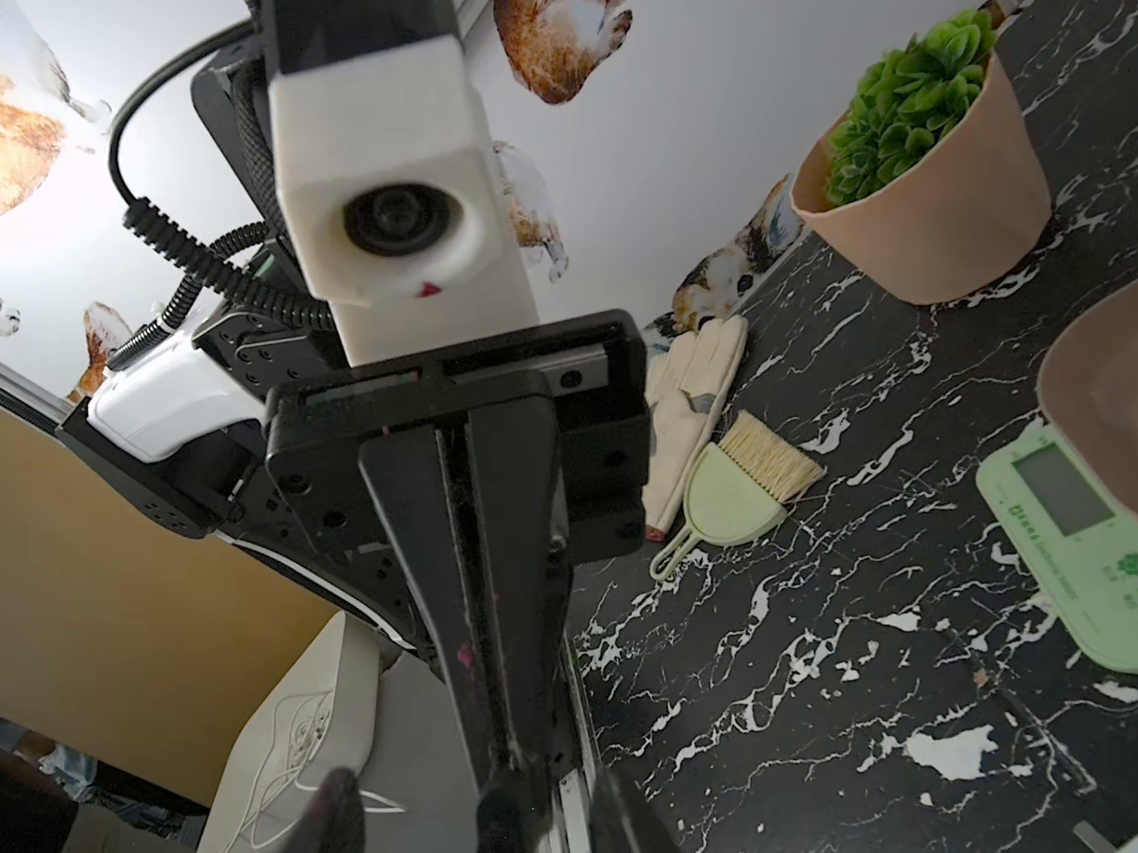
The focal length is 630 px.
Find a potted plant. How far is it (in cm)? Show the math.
Position in the image: (923, 192)
Edge pixels: (869, 70), (986, 284)
Apparent span = √((986 - 869)² + (284 - 70)²) = 244 px
Physical span ≈ 16.5 cm
Distance from the camera = focal length × physical span / apparent span = 630 × 16.5 / 244 = 42.6 cm
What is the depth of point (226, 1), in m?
0.627
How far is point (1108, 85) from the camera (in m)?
0.463
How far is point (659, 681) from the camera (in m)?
0.508
